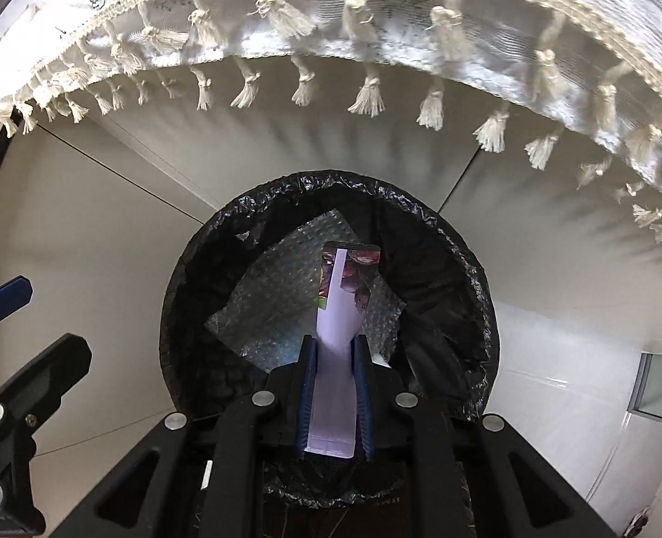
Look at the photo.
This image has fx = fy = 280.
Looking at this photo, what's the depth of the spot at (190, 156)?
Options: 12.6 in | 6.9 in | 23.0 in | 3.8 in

12.6 in

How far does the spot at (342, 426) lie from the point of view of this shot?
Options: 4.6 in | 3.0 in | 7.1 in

4.6 in

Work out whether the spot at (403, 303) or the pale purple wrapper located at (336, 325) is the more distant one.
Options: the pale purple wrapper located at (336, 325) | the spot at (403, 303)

the spot at (403, 303)

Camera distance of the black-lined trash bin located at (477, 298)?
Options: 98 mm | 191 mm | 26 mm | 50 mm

191 mm

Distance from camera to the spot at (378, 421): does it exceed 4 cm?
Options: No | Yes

Yes

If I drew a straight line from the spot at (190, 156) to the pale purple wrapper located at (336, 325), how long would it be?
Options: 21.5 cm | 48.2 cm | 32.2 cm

32.2 cm

